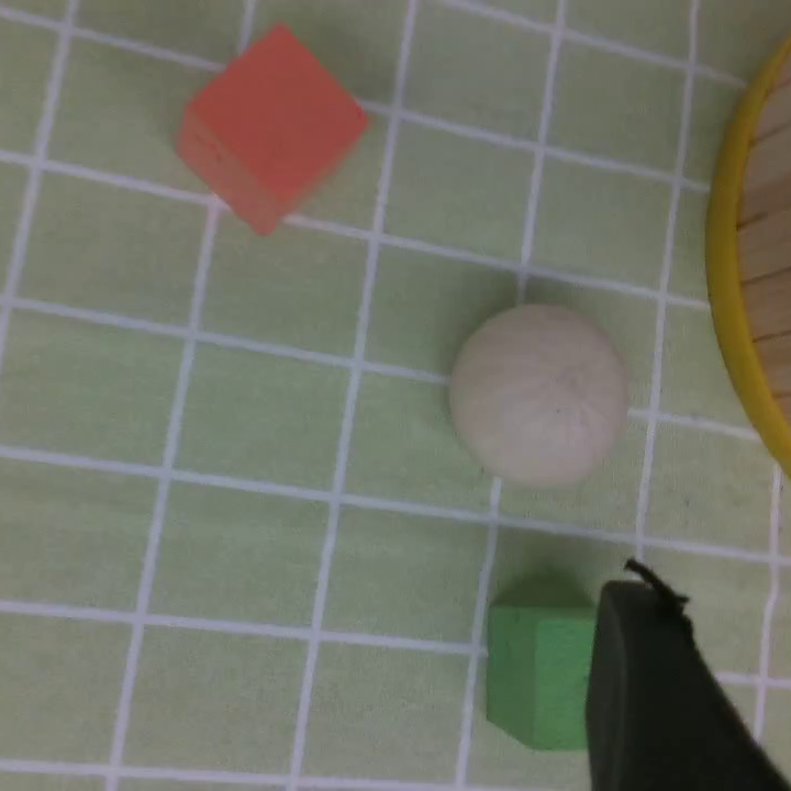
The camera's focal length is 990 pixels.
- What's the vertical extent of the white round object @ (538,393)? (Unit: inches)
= 1.4
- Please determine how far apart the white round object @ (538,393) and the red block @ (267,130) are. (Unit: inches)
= 3.9
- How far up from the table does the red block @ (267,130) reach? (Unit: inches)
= 1.4
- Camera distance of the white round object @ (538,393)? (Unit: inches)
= 10.5
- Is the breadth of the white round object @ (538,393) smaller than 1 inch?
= Nope
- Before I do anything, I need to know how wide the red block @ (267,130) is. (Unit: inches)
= 1.8
